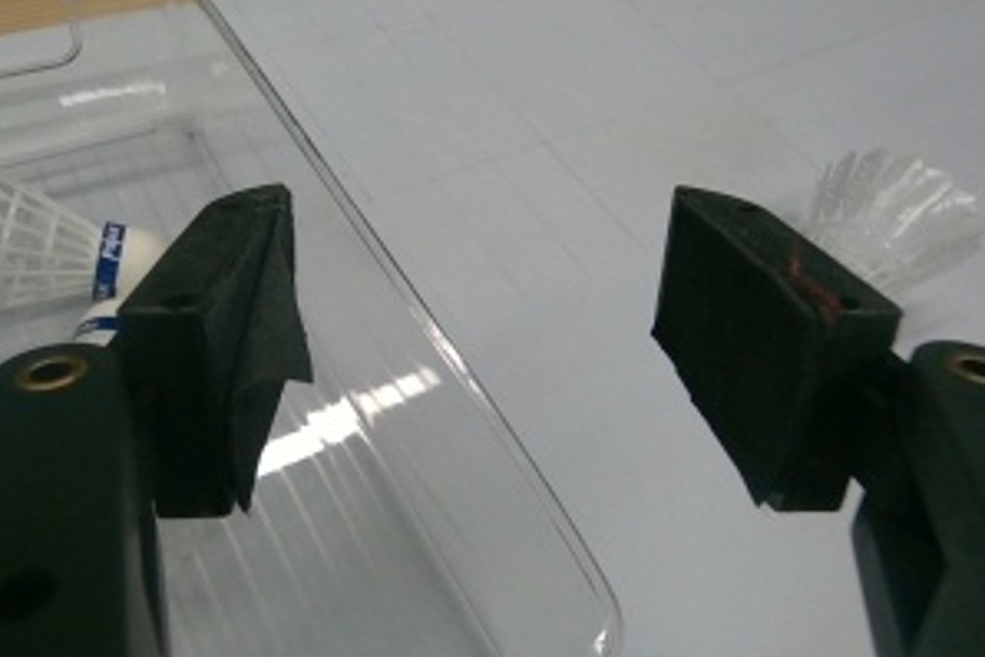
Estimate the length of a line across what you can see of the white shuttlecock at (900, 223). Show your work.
Actual span ~ 5.8 cm
Endpoints: (826, 170), (955, 262)
Span in pixels = sqrt((955 - 826)**2 + (262 - 170)**2) = 158 px
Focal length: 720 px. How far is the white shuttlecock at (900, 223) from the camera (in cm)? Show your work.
Distance = focal length * actual span / span in pixels = 720 * 5.8 / 158 = 26.4 cm
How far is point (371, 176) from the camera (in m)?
0.30
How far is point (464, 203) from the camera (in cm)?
29.6
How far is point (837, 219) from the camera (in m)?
0.27
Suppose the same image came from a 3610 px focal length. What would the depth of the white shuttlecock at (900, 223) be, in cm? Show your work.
Distance = focal length * actual span / span in pixels = 3610 * 5.8 / 158 = 132.5 cm
